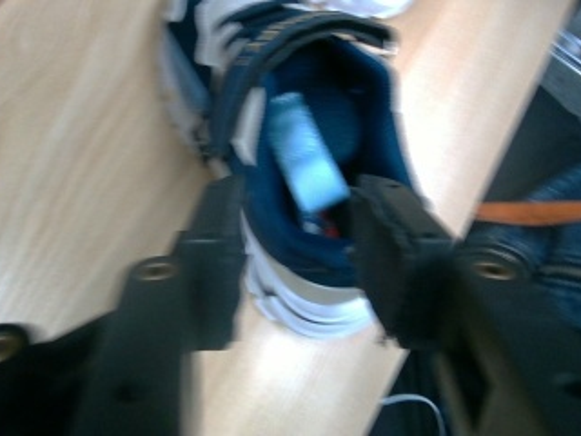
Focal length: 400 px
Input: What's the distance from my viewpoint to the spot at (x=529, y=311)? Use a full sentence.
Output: The range from the camera to the spot at (x=529, y=311) is 2.5 in.
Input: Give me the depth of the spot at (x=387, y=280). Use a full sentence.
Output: Looking through the camera, the spot at (x=387, y=280) is about 3.5 in away.
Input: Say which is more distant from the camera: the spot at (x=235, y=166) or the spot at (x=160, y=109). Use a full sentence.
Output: Ranking the spot at (x=235, y=166) and the spot at (x=160, y=109) by depth, the farther comes out as the spot at (x=160, y=109).
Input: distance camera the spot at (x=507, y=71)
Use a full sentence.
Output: In camera coordinates, the spot at (x=507, y=71) has a depth of 10.8 in.
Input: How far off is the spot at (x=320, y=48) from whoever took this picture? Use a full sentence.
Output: From the viewpoint of this photo, the spot at (x=320, y=48) is 6.6 in away.
